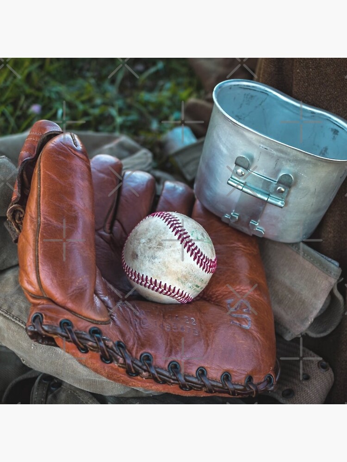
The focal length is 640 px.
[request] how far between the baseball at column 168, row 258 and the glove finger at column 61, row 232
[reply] 9.2 cm
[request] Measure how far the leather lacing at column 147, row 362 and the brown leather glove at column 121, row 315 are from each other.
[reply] 4.1 cm
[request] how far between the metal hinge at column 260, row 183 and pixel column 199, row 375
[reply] 17.4 cm
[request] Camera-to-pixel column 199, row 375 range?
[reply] 50.4 cm
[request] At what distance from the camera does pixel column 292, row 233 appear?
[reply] 59.7 cm
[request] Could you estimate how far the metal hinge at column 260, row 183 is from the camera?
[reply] 56.2 cm
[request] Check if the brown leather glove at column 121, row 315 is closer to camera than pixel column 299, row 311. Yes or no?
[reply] yes
